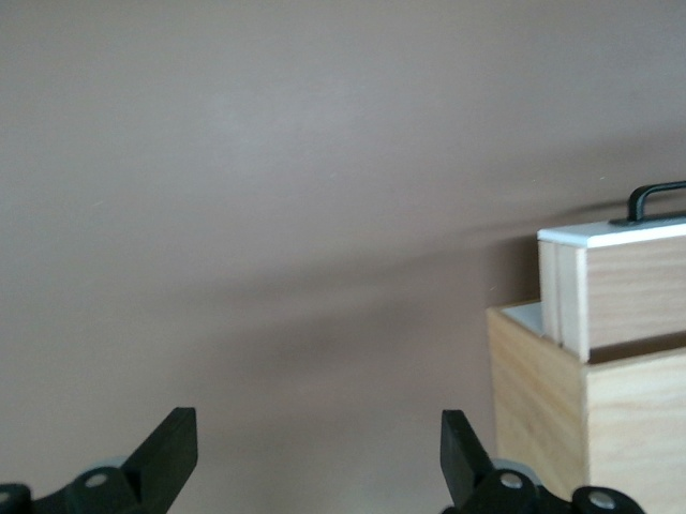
estimated 3D distance, the point at column 167, row 175 to the point at column 418, row 433: 0.47m
the point at column 167, row 175 camera range: 0.48m
the point at column 418, row 433 depth estimate: 0.59m
farther of the point at column 415, row 377 and the point at column 448, row 41: the point at column 415, row 377
the point at column 102, row 75 depth from viewpoint: 0.46m
